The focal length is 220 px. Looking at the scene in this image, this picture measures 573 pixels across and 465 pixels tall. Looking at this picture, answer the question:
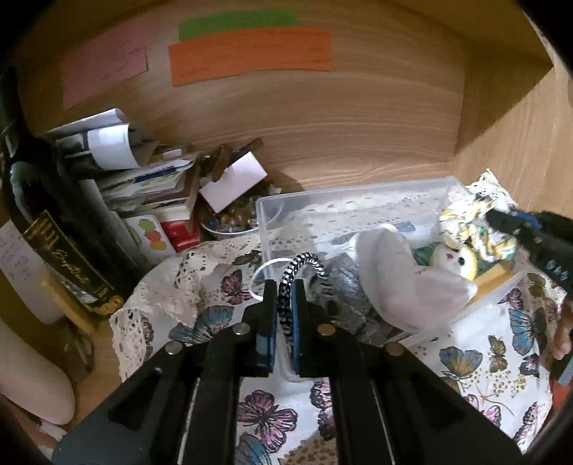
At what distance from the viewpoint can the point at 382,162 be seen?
0.35 metres

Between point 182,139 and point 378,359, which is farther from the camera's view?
point 182,139

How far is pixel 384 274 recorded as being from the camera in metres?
0.13

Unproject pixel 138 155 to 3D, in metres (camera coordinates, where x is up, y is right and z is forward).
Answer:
(0.080, -0.156, 0.184)

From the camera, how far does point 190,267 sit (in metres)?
0.19

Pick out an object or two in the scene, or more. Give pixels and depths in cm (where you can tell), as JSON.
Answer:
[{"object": "dark wine bottle", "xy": [53, 229]}, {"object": "butterfly-print cloth", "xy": [465, 361]}, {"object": "white cloth", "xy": [404, 283], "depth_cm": 12.9}, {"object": "clear plastic box", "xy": [286, 204]}, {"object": "small pale plush", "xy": [454, 261], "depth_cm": 14.4}, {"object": "black-and-white braided band", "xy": [303, 260]}]

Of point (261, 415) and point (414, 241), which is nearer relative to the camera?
point (261, 415)

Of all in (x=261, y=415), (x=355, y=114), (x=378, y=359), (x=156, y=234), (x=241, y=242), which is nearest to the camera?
(x=378, y=359)

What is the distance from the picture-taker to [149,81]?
0.603 ft

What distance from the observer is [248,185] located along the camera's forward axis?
0.23 metres

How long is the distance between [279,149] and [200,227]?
6.03 inches

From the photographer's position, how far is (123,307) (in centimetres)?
13.7

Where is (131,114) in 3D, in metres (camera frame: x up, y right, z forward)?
(0.151, -0.199, 0.201)

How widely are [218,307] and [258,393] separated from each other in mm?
93

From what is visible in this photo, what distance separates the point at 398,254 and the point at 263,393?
14.7cm

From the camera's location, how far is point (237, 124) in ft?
0.84

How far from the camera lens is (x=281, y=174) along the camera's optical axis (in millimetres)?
319

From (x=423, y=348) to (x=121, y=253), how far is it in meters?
0.29
